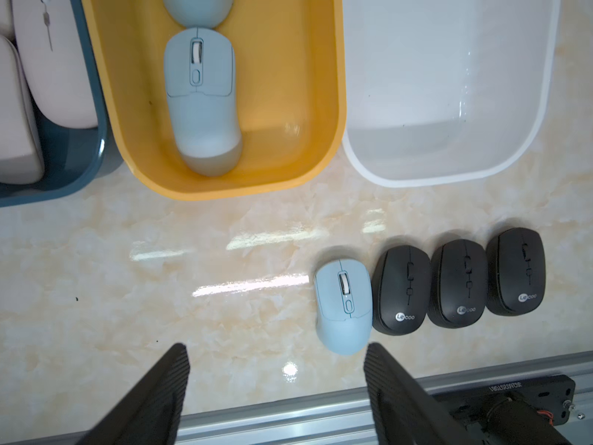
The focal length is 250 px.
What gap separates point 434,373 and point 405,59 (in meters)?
0.347

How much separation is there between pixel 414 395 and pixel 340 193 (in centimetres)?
20.6

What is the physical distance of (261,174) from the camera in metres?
0.232

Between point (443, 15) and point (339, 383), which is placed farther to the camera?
point (339, 383)

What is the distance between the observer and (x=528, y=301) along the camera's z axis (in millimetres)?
292

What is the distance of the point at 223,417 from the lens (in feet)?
0.996

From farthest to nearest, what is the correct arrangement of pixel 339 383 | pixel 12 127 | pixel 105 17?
pixel 339 383 > pixel 12 127 > pixel 105 17

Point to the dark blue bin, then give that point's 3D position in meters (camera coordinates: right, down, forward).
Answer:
(95, 161), at (-0.139, -0.039, 0.161)

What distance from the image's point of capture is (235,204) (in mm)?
249

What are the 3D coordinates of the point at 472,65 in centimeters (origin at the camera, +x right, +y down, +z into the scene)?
(16.6, -14.0, 24.8)

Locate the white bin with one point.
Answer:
(426, 181)

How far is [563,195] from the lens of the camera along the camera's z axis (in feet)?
1.003

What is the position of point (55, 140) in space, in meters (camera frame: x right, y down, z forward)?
(-0.218, -0.069, 0.208)

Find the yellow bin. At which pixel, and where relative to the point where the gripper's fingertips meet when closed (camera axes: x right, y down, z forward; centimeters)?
(337, 115), offset (3.5, -12.0, 8.2)

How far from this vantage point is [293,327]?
29.1cm

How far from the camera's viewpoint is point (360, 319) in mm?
260

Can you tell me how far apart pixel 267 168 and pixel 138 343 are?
0.230 metres

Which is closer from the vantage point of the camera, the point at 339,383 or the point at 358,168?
the point at 358,168

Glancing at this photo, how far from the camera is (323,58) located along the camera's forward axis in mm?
190

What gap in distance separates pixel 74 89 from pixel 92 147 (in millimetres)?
47
